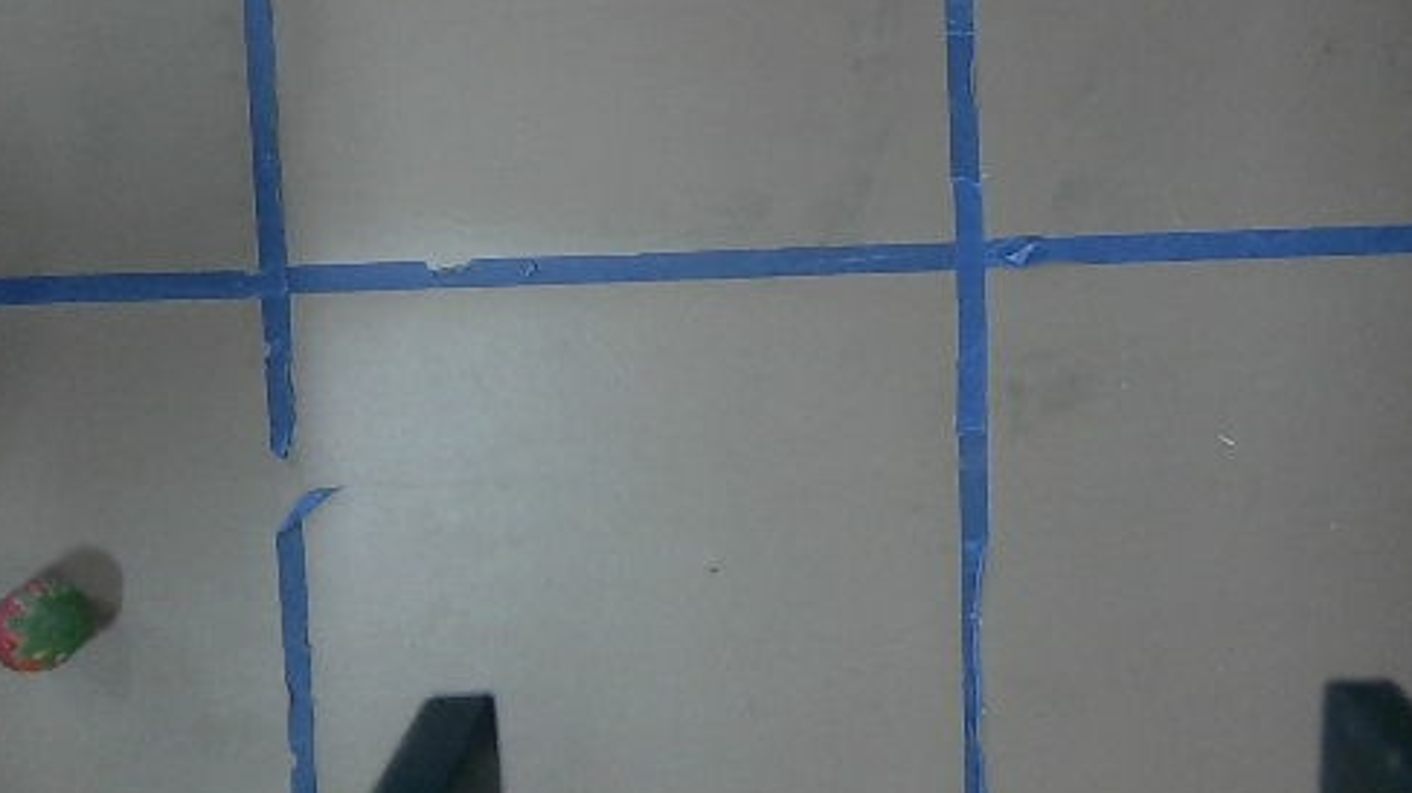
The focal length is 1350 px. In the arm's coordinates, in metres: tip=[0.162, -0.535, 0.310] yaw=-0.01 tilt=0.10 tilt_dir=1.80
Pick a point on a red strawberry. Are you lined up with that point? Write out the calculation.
Red strawberry: pixel (45, 620)
Where the gripper would land: (866, 388)
Error right in the picture ≈ -0.288 m
Error up in the picture ≈ -0.074 m
Picture right, in the arm's axes = (cos(yaw), sin(yaw)) = (cos(-0.01), sin(-0.01)) = (1.000, -0.010)
Picture up, in the arm's axes = (-sin(yaw), cos(yaw)) = (0.010, 1.000)
Move = error right × picture right + error up × picture up = -0.288 × (1.000, -0.010) + (-0.074) × (0.010, 1.000) = (-0.289, -0.071) m
Goal = tip + move = (0.162, -0.535) + (-0.289, -0.071) = (-0.127, -0.606) m
Distance to move = √((-0.289)² + (-0.071)²) = 0.298 m
Lined up (within 0.02 m)? 0.298 ≥ 0.02, so no
